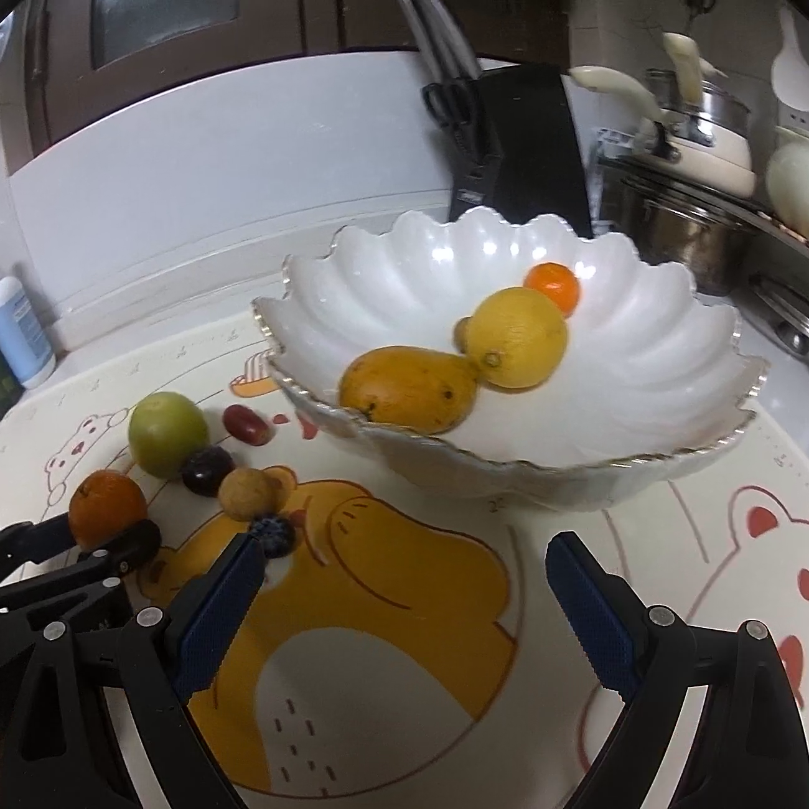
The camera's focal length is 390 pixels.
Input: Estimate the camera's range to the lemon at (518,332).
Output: 17.9 centimeters
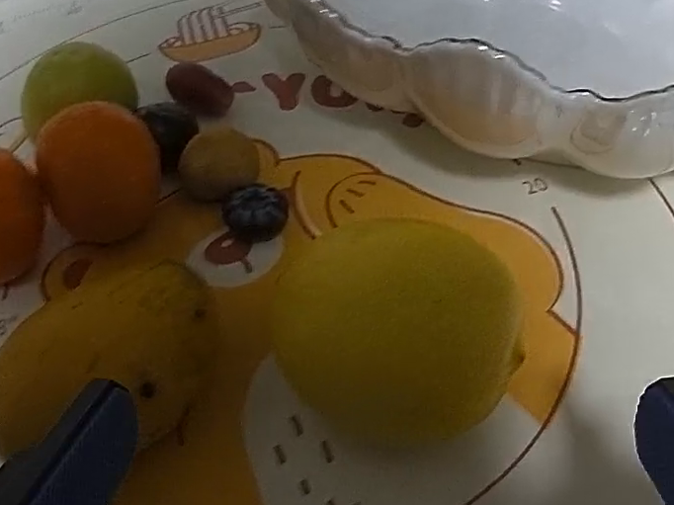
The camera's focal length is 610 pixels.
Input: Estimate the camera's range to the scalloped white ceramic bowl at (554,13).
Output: 32.3 centimeters
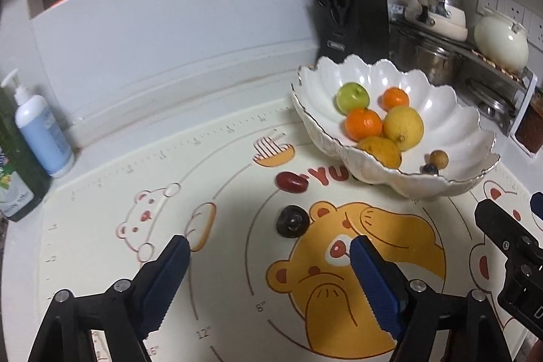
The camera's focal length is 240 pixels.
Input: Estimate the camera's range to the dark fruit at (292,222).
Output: 19.4 centimeters
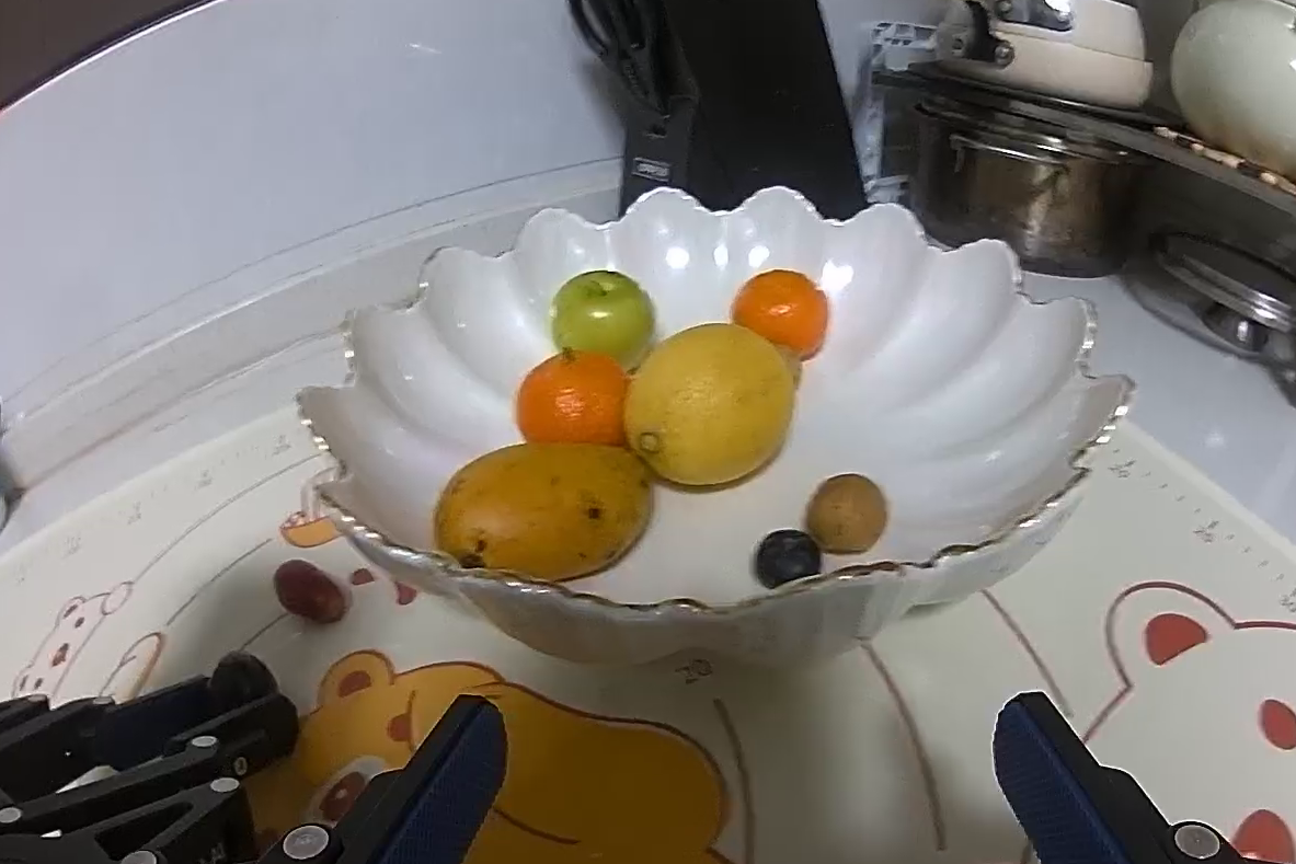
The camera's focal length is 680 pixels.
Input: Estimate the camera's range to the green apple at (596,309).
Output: 27.5 centimeters
